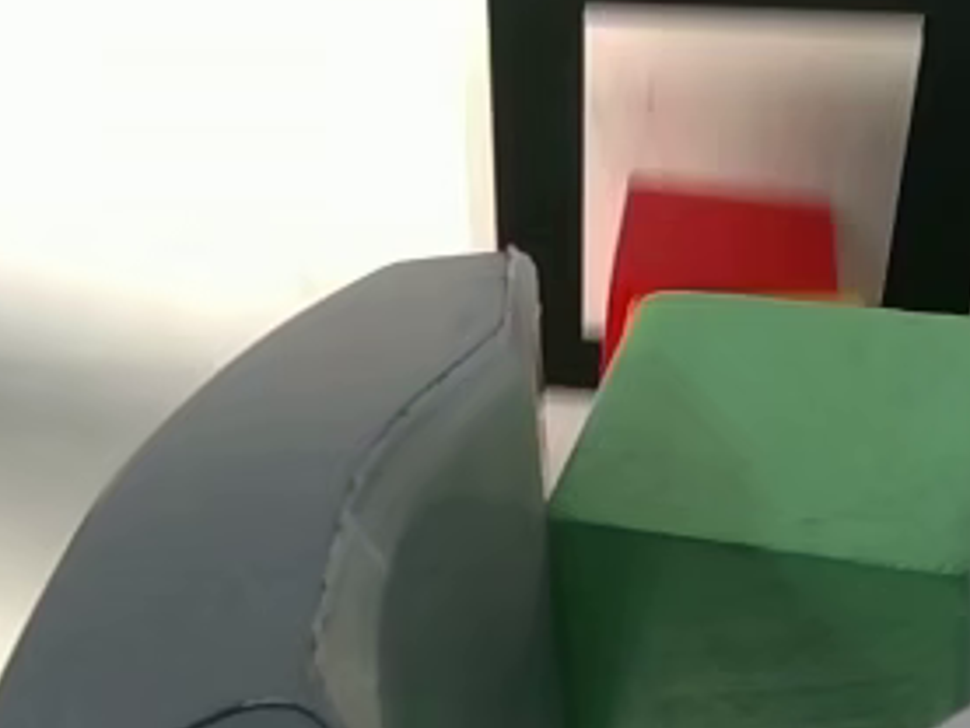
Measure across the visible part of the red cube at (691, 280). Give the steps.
Real size ≈ 4.0 cm
Edges: (610, 270), (833, 298)
Size in pixels = √((833 − 610)² + (298 − 270)²) = 225 px
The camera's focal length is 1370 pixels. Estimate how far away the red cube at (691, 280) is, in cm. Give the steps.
Distance from the camera = focal length × real size / size in pixels = 1370 × 4.0 / 225 = 24.4 cm
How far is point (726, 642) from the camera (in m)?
0.117
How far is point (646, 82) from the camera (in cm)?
25.8
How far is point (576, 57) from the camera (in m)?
0.257
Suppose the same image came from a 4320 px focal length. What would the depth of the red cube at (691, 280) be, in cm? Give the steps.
Distance from the camera = focal length × real size / size in pixels = 4320 × 4.0 / 225 = 76.8 cm
